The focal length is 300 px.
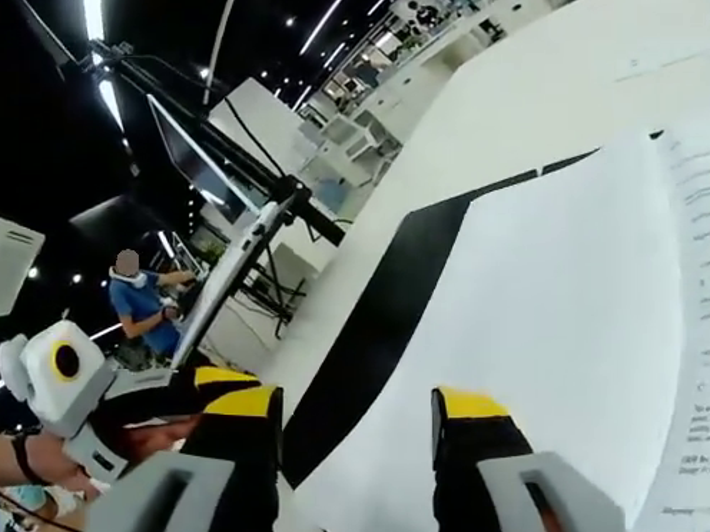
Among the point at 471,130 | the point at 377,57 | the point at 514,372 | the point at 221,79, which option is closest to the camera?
the point at 514,372

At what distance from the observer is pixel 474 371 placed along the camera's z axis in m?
0.155

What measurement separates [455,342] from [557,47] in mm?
512

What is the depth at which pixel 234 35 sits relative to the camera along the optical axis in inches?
117.29

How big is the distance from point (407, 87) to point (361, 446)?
2.554m

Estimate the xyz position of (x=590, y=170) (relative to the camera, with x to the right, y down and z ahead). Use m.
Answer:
(0.168, -0.067, 0.160)

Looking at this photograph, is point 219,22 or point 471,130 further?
point 219,22

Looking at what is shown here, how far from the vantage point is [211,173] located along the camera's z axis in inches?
14.34

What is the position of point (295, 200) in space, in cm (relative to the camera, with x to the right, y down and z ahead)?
(-10.7, -11.7, 53.0)

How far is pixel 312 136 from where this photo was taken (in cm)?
337.9

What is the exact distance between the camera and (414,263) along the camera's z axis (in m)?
0.286

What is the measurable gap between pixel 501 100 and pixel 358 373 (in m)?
0.423

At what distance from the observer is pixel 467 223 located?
257 millimetres

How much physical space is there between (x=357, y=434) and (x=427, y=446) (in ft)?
0.214

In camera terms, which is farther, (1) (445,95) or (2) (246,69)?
(2) (246,69)

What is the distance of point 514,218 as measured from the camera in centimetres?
20.8

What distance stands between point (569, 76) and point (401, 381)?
0.401 meters

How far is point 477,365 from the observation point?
15.6 centimetres

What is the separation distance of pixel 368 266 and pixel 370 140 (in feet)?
9.191

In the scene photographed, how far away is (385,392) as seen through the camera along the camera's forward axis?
0.661 feet

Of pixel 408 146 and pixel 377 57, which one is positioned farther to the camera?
pixel 377 57

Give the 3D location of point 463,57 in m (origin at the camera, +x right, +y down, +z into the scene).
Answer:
(1.072, -2.039, 2.321)

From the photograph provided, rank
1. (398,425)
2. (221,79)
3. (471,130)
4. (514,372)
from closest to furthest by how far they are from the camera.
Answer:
(514,372) → (398,425) → (471,130) → (221,79)
